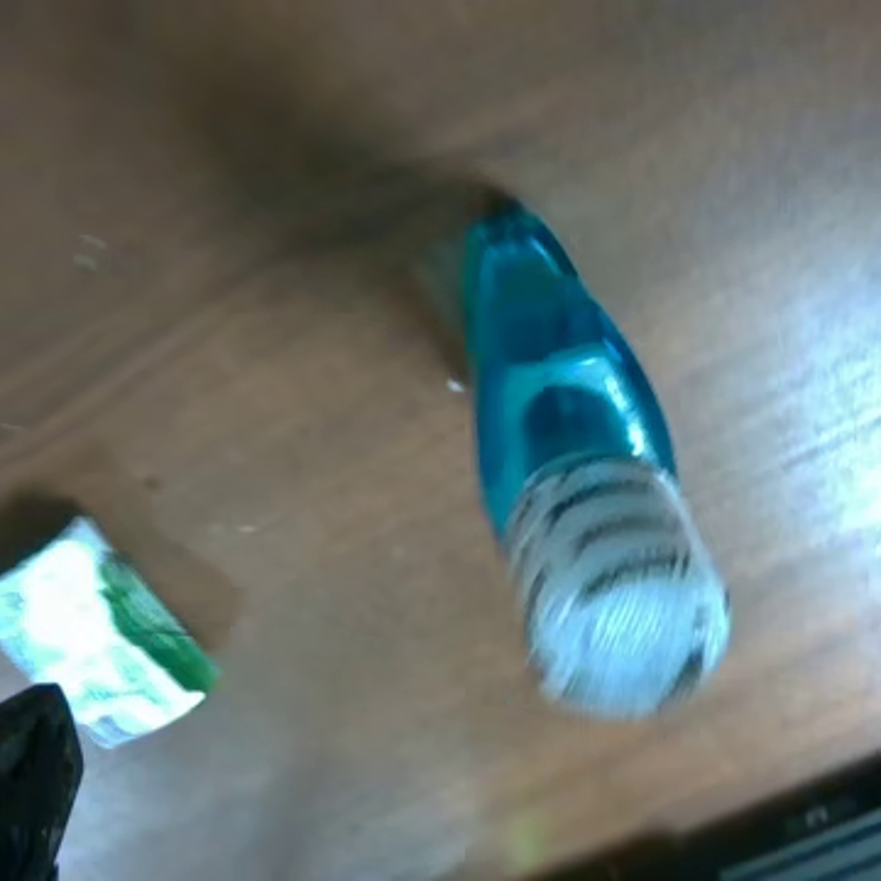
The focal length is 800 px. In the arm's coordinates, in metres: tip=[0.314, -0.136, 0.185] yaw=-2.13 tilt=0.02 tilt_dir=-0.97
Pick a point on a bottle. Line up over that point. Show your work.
Bottle: pixel (625, 608)
Where the gripper would land: (456, 314)
Error right in the picture ≈ 0.026 m
Error up in the picture ≈ 0.001 m
Picture right, in the arm's axes = (cos(yaw), sin(yaw)) = (cos(-2.13), sin(-2.13)) = (-0.531, -0.848)
Picture up, in the arm's axes = (-sin(yaw), cos(yaw)) = (0.848, -0.531)
Move = error right * picture right + error up * picture up = 0.026 * (-0.531, -0.848) + 0.001 * (0.848, -0.531) = (-0.013, -0.023) m
New position = tip + move = (0.314, -0.136) + (-0.013, -0.023) = (0.301, -0.159) m
Distance to move = sqrt((-0.013)^2 + (-0.023)^2) = 0.026 m
Lined up to begin with (within 0.02 m)? 0.026 >= 0.02, so no
